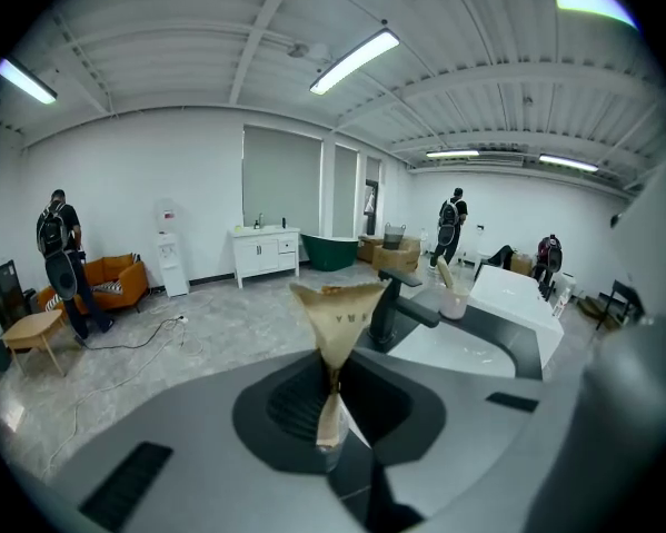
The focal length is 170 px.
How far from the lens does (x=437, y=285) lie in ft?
8.655

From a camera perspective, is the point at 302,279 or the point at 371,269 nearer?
the point at 302,279

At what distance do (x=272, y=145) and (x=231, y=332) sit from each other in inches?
113.57

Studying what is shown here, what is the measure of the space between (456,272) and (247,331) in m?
4.034

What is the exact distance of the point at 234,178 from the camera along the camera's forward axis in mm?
2184

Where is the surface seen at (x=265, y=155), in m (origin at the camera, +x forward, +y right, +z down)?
(2.388, -1.130, -1.868)

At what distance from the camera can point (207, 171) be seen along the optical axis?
191.2 centimetres

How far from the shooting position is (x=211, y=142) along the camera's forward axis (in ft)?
5.907

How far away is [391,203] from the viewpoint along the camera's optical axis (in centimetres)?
440.4

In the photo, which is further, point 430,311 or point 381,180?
point 381,180

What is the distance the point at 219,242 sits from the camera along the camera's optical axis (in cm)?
229.7

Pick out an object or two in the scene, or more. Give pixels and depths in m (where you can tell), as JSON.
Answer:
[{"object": "cup", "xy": [456, 302], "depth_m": 0.449}, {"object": "flat tan tube", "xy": [333, 325]}]

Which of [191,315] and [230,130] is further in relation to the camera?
[230,130]

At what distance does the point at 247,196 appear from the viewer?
95.74 inches

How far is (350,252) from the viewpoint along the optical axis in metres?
3.225

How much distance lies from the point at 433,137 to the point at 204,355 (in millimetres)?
4851

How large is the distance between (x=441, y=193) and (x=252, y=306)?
513.3 cm

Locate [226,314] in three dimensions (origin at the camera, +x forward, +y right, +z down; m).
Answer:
(1.613, -1.162, 0.526)
